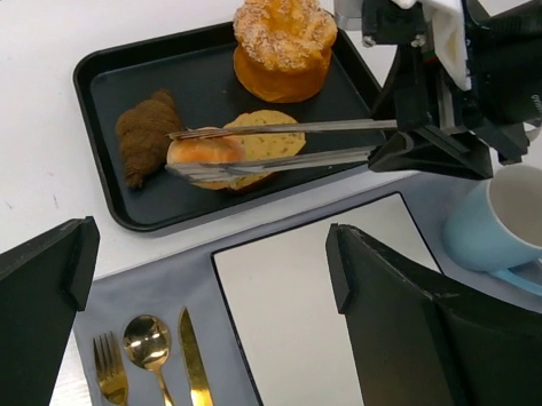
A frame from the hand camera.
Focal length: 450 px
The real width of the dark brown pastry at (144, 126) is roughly 71 mm.
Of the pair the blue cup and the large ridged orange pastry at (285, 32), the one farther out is the large ridged orange pastry.
